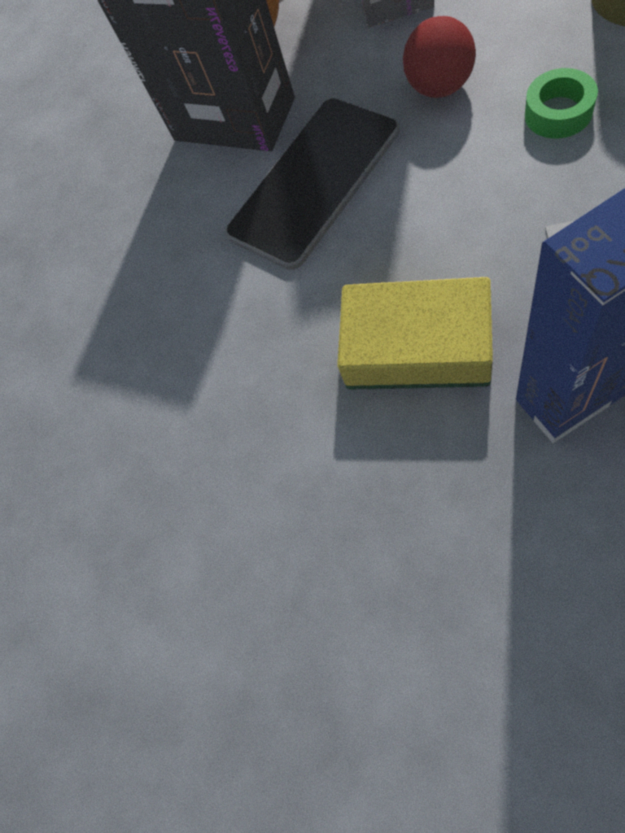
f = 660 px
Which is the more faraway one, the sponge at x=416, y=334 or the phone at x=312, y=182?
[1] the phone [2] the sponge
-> [1]
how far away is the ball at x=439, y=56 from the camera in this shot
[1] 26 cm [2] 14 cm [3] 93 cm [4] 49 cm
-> [4]
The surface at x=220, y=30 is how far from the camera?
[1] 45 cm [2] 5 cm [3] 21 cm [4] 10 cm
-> [1]
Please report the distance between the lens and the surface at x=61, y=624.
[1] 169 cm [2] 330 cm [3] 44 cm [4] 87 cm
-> [3]
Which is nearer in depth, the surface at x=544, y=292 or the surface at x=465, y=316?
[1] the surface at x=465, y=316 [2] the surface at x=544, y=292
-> [2]
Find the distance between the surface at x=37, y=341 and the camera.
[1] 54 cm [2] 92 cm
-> [1]
